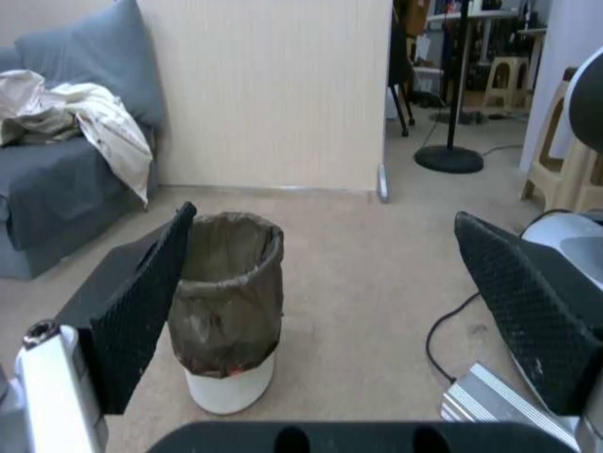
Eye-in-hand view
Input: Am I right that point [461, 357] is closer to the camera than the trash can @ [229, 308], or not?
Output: Nope.
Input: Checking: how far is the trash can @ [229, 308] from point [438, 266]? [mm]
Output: 757 millimeters.
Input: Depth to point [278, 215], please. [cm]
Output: 136.5 centimeters.
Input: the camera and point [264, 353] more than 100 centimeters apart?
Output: Nope.
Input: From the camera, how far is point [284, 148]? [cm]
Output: 155.3 centimeters.
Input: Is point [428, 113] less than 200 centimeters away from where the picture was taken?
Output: Nope.
